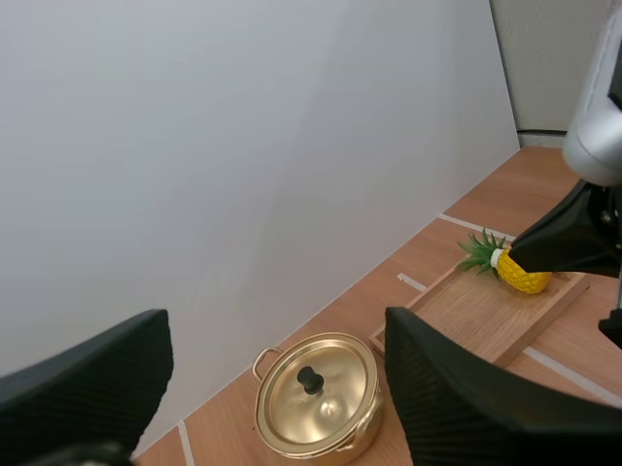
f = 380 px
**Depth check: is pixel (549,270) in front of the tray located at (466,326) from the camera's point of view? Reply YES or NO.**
YES.

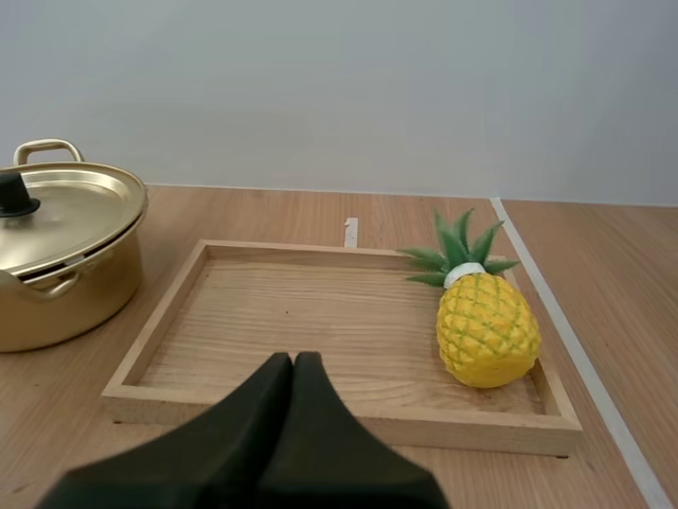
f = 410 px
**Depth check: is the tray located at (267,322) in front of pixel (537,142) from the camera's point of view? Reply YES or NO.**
YES.

